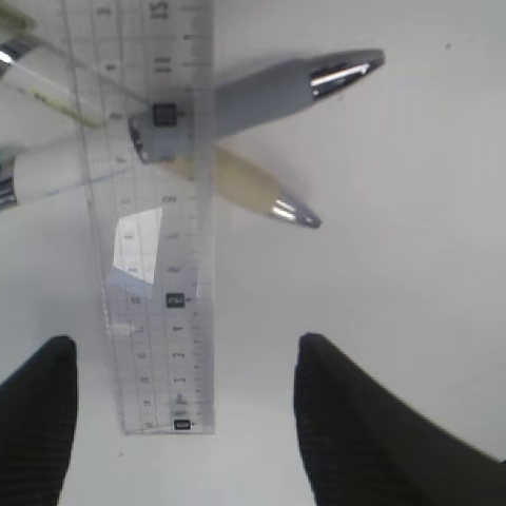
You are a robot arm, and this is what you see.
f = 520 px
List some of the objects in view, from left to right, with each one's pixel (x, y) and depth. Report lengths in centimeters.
clear plastic ruler: [151, 225], 12.8 cm
beige pen: [237, 180], 13.5 cm
gray pen: [287, 89], 11.3 cm

